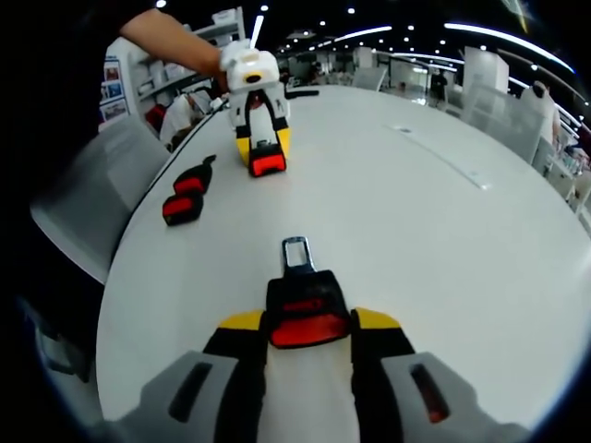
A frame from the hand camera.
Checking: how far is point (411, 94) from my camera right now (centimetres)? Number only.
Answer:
398.9
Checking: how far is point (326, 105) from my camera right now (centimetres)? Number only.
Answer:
62.4
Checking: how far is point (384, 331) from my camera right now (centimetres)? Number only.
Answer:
7.5
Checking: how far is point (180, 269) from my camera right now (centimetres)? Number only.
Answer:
16.3
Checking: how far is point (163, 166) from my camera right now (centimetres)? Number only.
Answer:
39.7
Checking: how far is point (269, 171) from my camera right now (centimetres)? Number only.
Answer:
25.8
